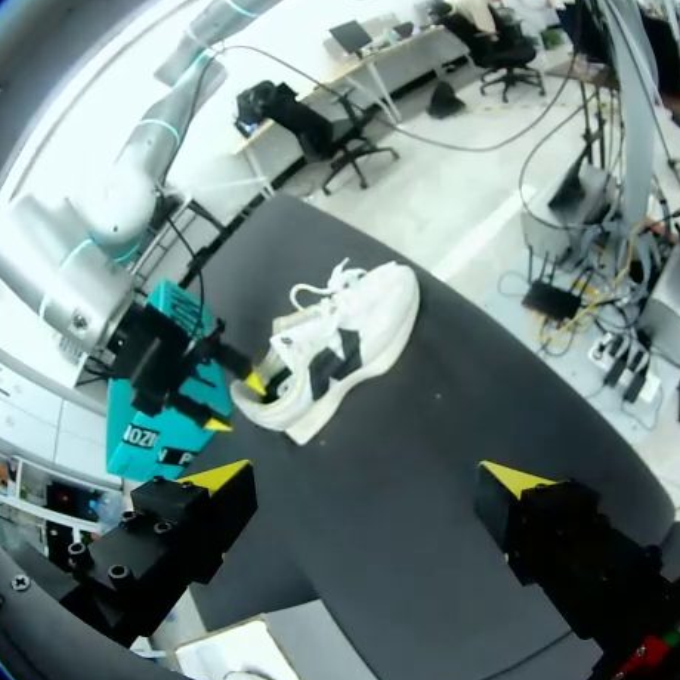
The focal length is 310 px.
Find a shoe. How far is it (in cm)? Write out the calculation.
Pixel: (342, 340)
Opposite edges: (278, 430), (380, 266)
Size in the image = √((380 − 278)² + (430 − 266)²) = 193 px
Actual size ≈ 25.5 cm
Depth = focal length × actual size / size in the image = 310 × 25.5 / 193 = 41.0 cm
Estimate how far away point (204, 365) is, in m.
0.554
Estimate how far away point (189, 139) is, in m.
2.105
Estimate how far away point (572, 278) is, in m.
0.941
